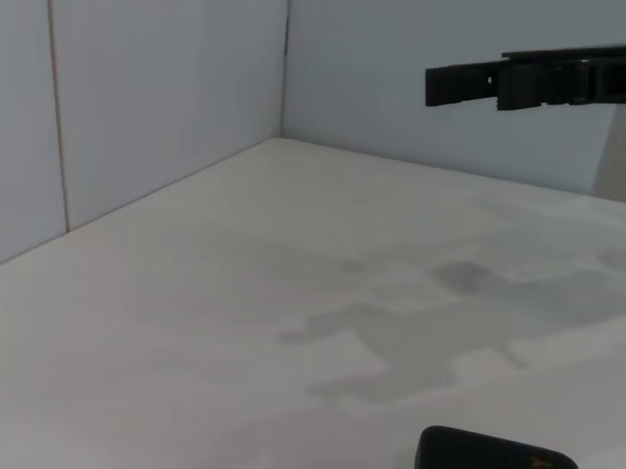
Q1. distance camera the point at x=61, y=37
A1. 46.2 cm.

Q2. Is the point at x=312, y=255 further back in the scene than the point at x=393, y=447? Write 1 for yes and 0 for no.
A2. 1

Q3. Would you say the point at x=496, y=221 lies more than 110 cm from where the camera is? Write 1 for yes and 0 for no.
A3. 0

